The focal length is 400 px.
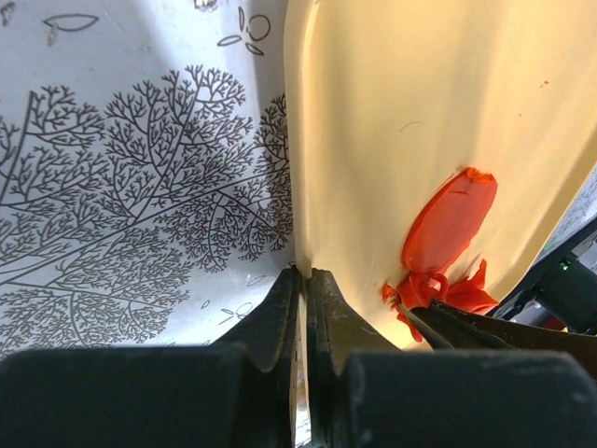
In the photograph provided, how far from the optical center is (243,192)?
115 mm

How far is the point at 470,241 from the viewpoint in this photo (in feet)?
0.787

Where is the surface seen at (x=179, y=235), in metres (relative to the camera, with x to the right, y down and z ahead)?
(-0.033, 0.003, 0.112)

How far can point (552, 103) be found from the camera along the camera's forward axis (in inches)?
7.54

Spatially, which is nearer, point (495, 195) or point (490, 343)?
point (490, 343)

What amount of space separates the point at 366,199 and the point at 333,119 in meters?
0.043

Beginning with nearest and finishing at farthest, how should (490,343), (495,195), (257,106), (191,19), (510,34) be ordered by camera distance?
(191,19) → (257,106) → (510,34) → (490,343) → (495,195)

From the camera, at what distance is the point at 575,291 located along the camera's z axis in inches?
15.86

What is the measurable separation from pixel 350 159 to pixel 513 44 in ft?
0.254

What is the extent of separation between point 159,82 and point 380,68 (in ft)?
0.200

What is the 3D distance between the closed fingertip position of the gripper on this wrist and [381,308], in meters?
0.087

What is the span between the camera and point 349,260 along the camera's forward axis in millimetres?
169

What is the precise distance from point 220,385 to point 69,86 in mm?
67

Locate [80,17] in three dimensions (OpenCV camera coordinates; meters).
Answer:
(-0.037, -0.035, 0.069)

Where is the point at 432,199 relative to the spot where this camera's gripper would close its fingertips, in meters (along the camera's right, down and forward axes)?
(0.056, -0.031, 0.029)

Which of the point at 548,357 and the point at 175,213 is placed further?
the point at 175,213

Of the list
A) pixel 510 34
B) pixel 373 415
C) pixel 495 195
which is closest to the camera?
pixel 373 415

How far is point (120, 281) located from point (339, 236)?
78 mm

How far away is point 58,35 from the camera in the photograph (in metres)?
0.068

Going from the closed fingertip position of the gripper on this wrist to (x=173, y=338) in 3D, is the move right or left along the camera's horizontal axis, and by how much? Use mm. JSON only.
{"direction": "left", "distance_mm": 47}

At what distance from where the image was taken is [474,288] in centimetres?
26.8

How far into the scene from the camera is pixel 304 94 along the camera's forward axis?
101 mm

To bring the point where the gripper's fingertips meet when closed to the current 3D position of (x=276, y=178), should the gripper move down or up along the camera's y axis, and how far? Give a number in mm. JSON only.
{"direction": "up", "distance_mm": 34}

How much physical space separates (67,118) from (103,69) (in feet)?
0.038

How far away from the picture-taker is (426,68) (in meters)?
0.123

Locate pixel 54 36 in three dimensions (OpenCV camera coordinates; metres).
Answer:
(-0.041, -0.031, 0.068)
